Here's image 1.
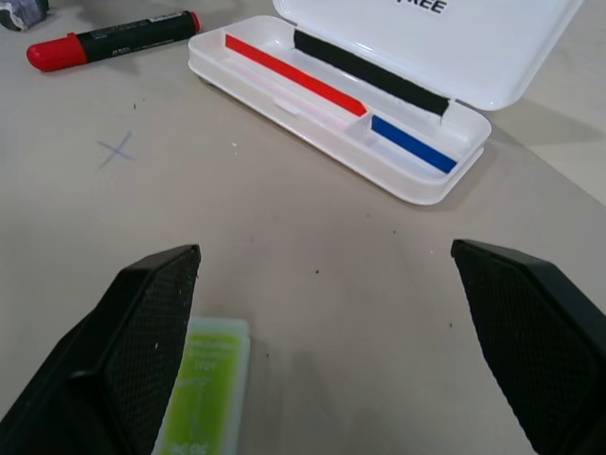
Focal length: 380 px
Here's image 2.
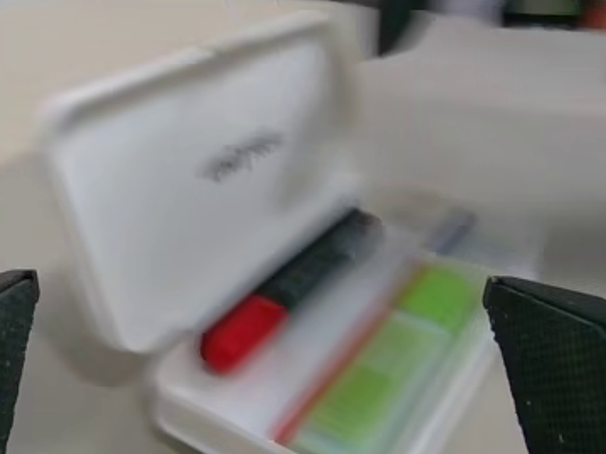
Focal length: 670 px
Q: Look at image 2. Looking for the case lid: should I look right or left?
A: Left
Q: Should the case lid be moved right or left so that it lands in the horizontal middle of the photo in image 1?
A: Left
